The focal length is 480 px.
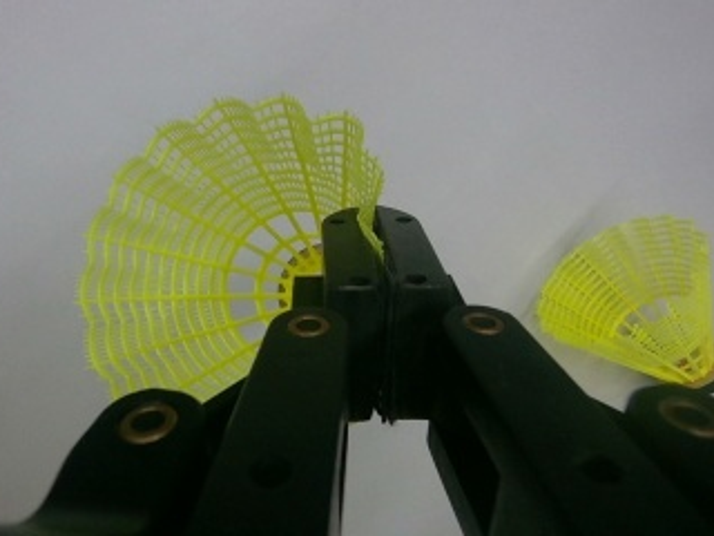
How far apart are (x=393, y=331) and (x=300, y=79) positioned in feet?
0.56

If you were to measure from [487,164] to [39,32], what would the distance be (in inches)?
8.20

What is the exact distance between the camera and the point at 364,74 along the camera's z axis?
22.8 cm

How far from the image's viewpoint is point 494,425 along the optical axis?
0.203 feet

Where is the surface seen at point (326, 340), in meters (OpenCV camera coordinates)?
(-0.005, 0.011, 0.075)

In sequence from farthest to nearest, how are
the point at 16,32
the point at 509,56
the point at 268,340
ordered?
the point at 509,56, the point at 16,32, the point at 268,340

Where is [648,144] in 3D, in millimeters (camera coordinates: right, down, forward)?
(147, -63, 252)

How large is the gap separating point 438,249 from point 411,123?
0.06 m

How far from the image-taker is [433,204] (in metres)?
0.22

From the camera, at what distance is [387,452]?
0.19 meters

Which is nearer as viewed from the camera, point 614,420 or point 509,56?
point 614,420

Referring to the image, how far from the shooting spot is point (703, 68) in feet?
0.89

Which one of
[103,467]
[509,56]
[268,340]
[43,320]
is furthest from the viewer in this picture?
[509,56]

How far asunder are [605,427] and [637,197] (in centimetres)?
21.9

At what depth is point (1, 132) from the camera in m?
0.19

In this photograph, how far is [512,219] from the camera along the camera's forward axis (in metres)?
0.23

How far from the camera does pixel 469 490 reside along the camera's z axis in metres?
0.07

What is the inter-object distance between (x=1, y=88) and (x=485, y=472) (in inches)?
9.10

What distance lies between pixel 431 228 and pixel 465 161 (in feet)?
0.12

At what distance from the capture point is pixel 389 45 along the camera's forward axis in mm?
235

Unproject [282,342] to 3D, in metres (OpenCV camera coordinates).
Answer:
(-0.012, 0.012, 0.074)

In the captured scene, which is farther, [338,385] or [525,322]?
[525,322]

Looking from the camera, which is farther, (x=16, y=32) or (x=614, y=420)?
(x=16, y=32)
